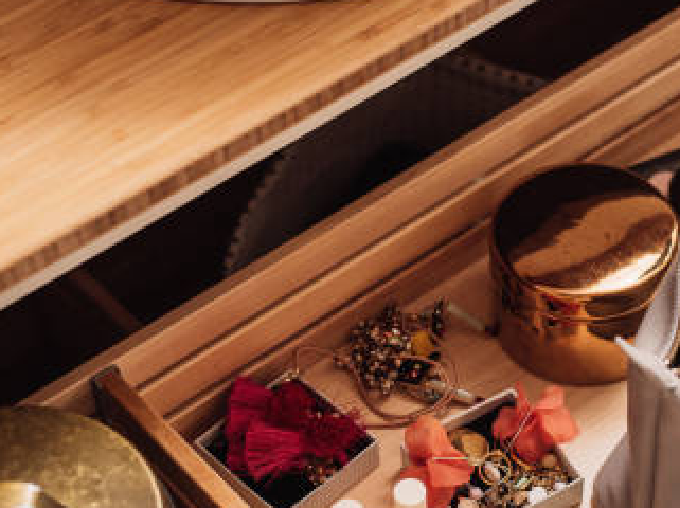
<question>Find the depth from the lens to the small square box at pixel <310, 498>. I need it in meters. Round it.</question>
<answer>approx. 1.2 meters</answer>
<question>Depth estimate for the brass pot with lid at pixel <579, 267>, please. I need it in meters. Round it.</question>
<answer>approx. 1.3 meters</answer>
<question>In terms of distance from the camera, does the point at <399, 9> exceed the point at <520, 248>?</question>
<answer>no</answer>
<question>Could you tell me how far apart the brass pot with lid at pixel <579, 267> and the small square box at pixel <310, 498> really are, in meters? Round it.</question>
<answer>approx. 0.2 meters</answer>
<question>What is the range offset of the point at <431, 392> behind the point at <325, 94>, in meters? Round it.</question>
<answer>approx. 0.2 meters</answer>
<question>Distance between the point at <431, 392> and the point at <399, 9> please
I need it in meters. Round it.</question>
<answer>approx. 0.3 meters</answer>
